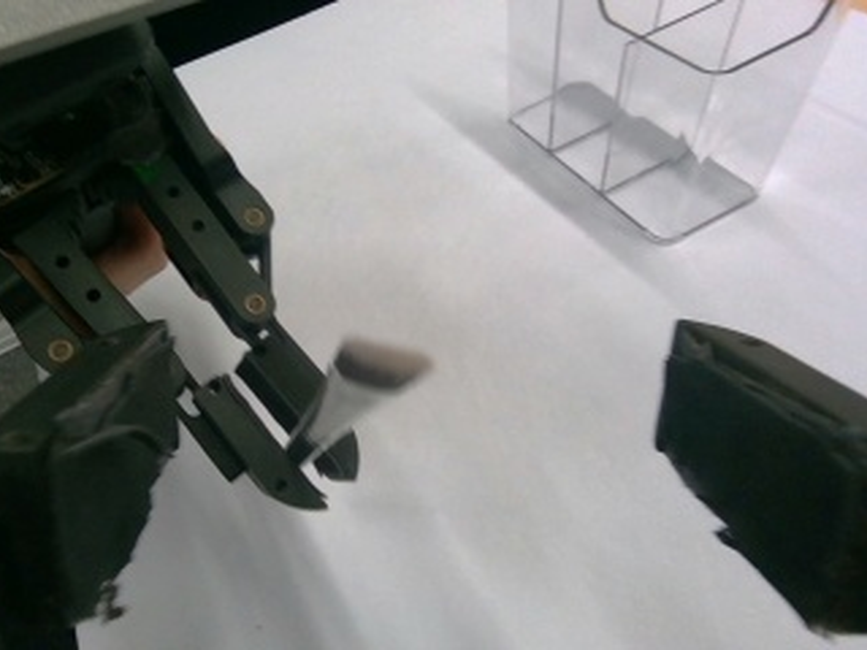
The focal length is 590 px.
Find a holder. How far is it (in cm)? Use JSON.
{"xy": [667, 123], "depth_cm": 22.8}
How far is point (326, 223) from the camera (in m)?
0.320
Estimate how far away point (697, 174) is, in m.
0.242
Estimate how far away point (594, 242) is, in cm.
27.9
